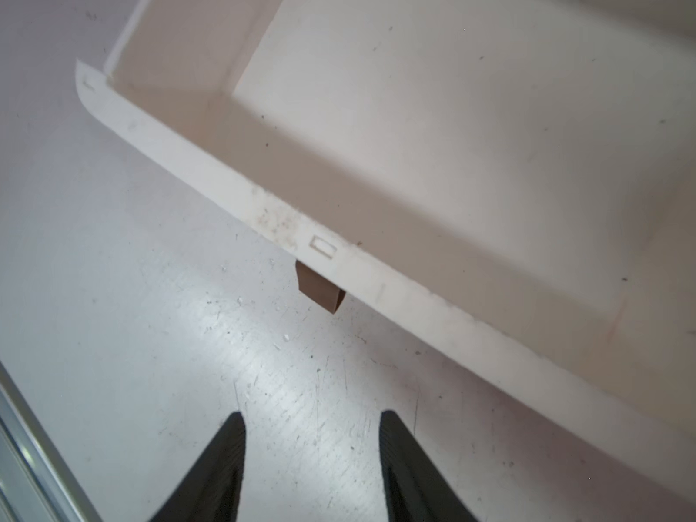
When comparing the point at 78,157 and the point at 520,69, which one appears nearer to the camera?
the point at 520,69

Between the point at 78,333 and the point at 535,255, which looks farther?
the point at 78,333

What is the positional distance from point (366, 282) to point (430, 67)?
0.144 metres

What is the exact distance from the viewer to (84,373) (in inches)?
7.21

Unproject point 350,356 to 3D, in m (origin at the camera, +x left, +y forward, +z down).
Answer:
(0.000, 0.167, 0.050)

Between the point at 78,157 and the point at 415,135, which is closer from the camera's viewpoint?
the point at 415,135

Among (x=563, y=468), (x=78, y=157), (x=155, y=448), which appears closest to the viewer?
(x=563, y=468)

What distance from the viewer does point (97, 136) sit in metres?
0.198

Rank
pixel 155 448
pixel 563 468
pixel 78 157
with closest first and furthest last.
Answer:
1. pixel 563 468
2. pixel 155 448
3. pixel 78 157

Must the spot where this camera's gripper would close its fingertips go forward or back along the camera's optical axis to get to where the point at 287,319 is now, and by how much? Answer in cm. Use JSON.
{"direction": "forward", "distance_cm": 7.8}

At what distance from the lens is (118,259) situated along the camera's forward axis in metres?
0.188

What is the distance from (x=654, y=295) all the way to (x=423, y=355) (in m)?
0.109

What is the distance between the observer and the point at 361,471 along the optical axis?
0.529 feet

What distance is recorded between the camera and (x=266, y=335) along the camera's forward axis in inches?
6.81

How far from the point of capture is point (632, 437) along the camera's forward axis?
3.42 inches

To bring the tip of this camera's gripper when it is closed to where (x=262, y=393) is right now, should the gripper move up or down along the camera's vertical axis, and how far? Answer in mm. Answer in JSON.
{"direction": "down", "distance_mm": 23}

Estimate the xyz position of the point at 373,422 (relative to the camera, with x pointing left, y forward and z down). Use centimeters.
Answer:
(-1.3, 16.3, 8.3)

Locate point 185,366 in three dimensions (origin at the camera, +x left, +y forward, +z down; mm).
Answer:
(104, 176, 63)

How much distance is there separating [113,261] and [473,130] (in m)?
0.243

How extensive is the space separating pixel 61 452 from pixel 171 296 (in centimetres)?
13.0

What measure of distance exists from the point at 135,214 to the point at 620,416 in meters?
0.253

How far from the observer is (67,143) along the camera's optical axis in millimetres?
200

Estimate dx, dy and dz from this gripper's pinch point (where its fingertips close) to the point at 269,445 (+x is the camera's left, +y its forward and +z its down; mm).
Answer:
(36, 72, 50)

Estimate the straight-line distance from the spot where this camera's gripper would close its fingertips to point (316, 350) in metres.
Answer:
0.075

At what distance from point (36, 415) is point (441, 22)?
14.26 inches

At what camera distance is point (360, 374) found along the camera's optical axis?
6.54 inches

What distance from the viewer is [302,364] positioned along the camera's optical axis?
0.556 ft
